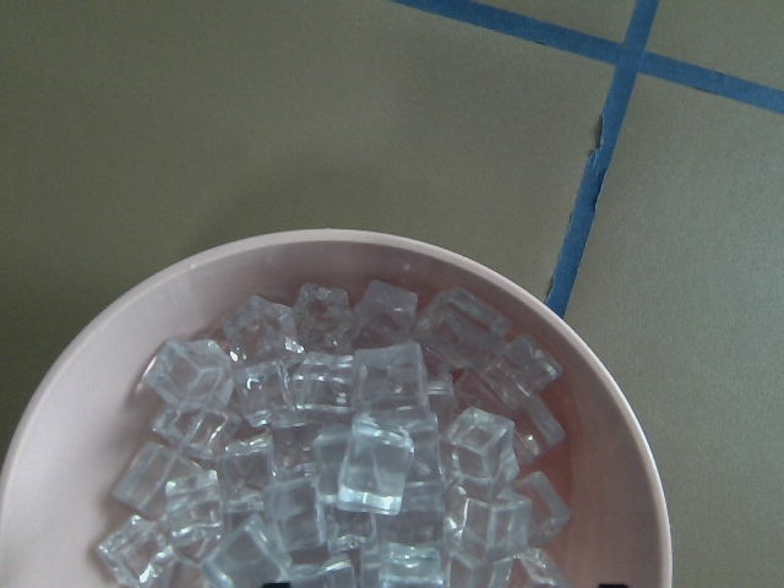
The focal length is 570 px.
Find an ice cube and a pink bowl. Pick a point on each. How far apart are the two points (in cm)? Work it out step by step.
Ice cube: pixel (189, 373), depth ≈ 20.5 cm
Pink bowl: pixel (82, 428), depth ≈ 18.9 cm
Offset across the image ≈ 3.4 cm
Depth offset = 20.5 - 18.9 = 1.6 cm
Total distance = √(offset across the image² + depth offset²) = √(3.4² + 1.6²) = 3.8 cm
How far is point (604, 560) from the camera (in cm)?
19.3
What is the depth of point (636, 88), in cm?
26.0
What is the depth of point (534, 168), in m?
0.261
